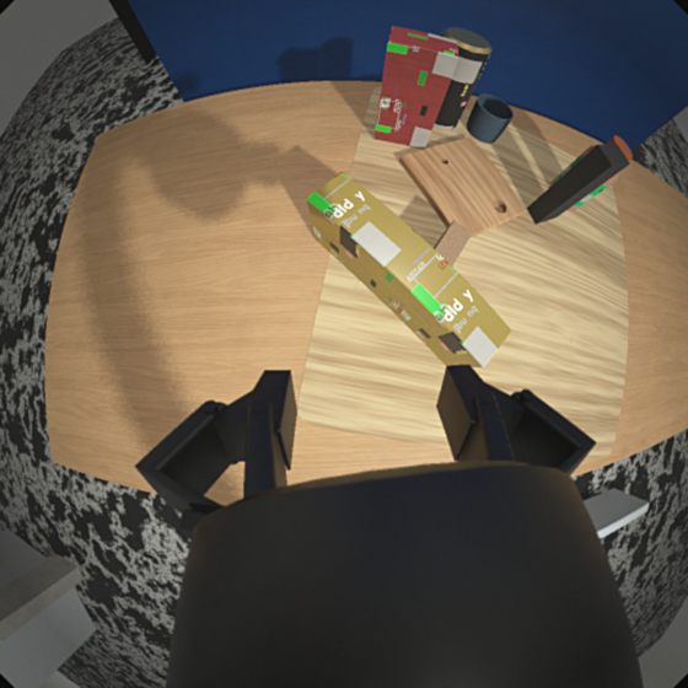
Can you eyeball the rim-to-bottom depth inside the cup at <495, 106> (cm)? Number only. 4.3
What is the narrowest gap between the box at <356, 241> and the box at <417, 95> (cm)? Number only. 11.5
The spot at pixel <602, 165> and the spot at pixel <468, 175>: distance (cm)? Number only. 15.2
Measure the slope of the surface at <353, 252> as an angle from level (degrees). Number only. 90
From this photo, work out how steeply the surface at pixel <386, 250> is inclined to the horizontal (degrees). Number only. 0
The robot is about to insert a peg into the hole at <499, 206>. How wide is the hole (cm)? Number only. 1.8
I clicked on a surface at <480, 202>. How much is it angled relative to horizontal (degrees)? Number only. 0
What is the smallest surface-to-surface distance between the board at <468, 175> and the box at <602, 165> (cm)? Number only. 1.1
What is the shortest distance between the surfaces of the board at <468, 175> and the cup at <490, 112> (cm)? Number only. 1.4
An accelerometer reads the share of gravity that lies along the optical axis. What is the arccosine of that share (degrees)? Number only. 4
